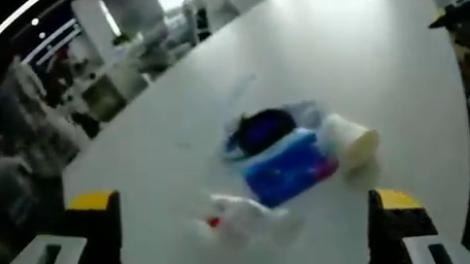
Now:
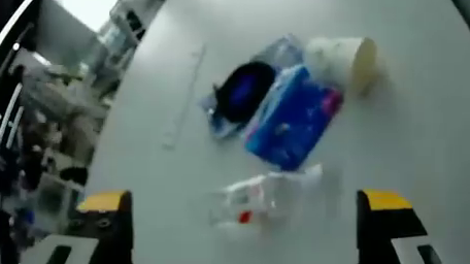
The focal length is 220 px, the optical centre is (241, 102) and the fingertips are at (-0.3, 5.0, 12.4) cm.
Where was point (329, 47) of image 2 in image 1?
[340, 126]
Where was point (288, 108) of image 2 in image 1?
[288, 159]
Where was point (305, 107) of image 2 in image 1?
[302, 164]
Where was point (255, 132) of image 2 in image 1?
[254, 165]
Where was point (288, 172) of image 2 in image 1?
[263, 205]
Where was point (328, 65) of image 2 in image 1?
[333, 139]
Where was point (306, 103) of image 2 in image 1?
[304, 161]
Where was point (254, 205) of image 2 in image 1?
[226, 216]
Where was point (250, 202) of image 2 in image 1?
[224, 213]
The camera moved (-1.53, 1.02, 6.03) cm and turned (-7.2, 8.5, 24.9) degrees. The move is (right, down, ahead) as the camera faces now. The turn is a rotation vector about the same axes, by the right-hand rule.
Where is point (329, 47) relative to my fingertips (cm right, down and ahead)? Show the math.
Match in image 1: (340, 126)
Lens distortion: too large to triangulate
Depth ≈ 25.4 cm
Right of the camera ≈ 11.0 cm
Down from the camera ≈ -6.8 cm
From the fingertips = (right, down, depth) - fingertips = (11.0, -6.8, 25.4) - (-0.3, 5.0, 12.4) = (11.3, -11.8, 13.0) cm
Would the fingertips close on that exact spot? no
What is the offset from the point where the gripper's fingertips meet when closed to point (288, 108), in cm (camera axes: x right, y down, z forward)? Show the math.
Match in image 1: (288, 159)
Lens distortion: too large to triangulate
Depth ≈ 27.4 cm
Right of the camera = (x - centre x) * depth / focal length = (288 - 241) * 27.4 / 220 = 5.9 cm
Down from the camera = (y - centre y) * depth / focal length = (108 - 102) * 27.4 / 220 = 0.7 cm
From the fingertips = (right, down, depth) - fingertips = (5.9, 0.7, 27.4) - (-0.3, 5.0, 12.4) = (6.2, -4.3, 15.0) cm
Would the fingertips close on that exact spot? no
